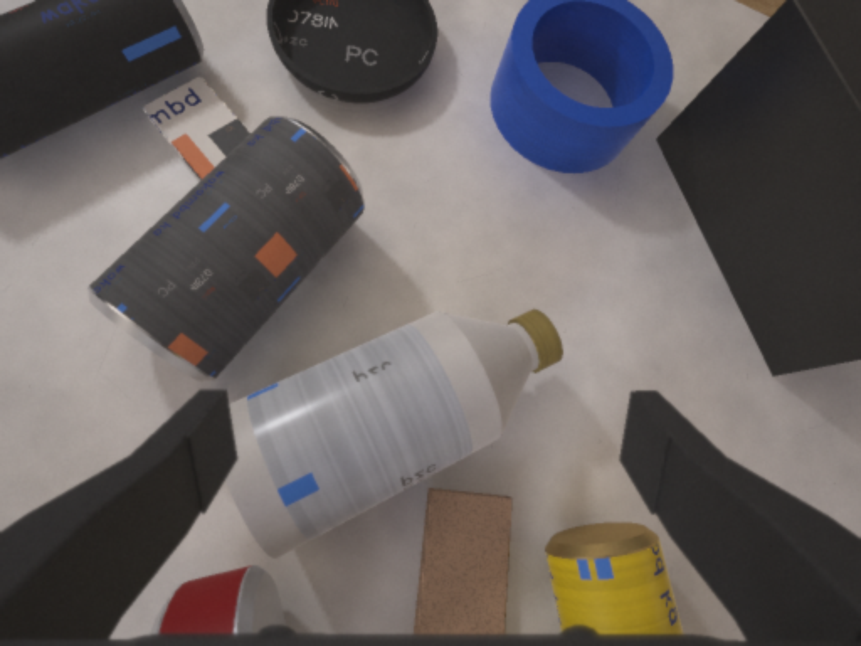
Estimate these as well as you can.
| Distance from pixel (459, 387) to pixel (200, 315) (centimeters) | 11.3 |
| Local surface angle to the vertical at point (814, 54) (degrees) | 1 |
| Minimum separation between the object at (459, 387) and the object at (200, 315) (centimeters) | 1.5 |
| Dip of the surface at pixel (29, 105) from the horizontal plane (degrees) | 70 |
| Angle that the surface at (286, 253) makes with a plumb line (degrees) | 36 |
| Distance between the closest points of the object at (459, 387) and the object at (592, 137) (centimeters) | 11.1 |
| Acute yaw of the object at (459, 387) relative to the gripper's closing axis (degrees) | 27 |
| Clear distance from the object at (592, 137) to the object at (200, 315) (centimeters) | 11.2 |
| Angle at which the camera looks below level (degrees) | 73 |
